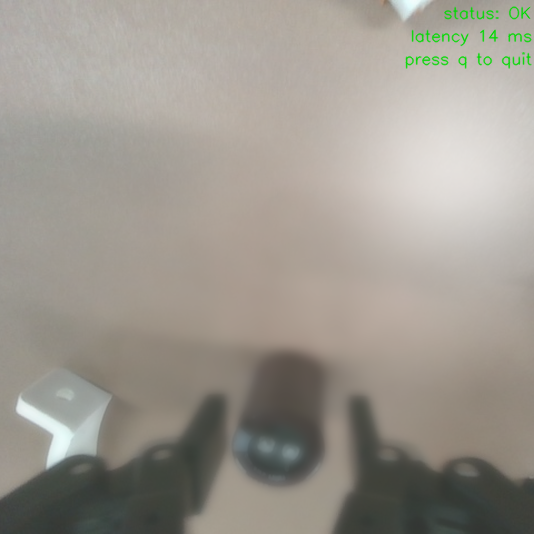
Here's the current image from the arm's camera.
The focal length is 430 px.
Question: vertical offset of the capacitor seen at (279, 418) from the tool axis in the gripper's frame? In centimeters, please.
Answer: up by 2.0 cm

